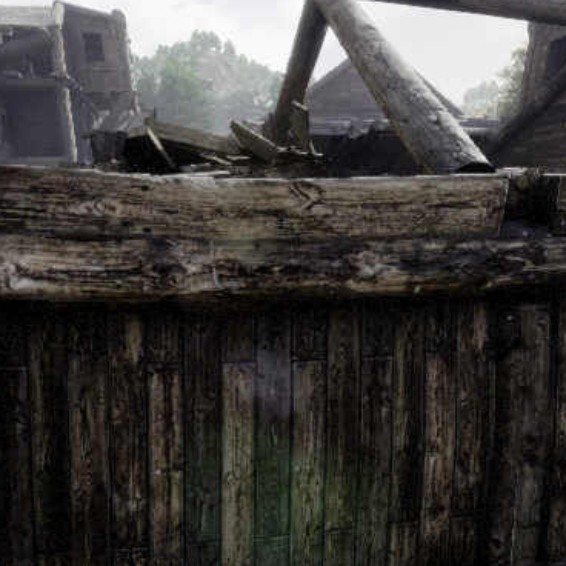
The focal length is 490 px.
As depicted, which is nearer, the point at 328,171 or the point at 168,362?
the point at 168,362

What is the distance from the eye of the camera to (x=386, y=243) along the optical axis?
10.7ft

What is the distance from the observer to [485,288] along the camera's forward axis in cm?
341

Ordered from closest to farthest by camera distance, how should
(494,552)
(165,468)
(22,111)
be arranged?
(165,468)
(494,552)
(22,111)

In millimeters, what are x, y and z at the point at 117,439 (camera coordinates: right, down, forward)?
(-1067, 1007, 3065)

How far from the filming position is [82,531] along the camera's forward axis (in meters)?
3.04

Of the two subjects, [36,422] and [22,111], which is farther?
[22,111]

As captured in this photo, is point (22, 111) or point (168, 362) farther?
point (22, 111)

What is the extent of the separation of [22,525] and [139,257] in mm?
1872

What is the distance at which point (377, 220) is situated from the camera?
3234 mm

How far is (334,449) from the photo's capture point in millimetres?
3389

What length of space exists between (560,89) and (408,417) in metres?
8.32

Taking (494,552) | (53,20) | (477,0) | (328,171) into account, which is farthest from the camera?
(53,20)

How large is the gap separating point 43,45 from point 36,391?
17510mm

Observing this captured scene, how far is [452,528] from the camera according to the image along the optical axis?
3.65 metres

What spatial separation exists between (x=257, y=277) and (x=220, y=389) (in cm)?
79

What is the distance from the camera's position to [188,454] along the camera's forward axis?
3184 mm

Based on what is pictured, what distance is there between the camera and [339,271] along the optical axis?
3141 mm

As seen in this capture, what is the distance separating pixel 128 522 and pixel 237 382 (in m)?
1.17

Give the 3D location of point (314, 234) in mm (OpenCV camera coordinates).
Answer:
(190, -301, 3145)

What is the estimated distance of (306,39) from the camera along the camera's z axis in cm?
818

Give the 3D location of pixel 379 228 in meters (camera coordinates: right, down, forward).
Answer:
(0.61, -0.35, 3.24)

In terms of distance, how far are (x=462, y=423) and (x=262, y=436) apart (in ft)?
4.71
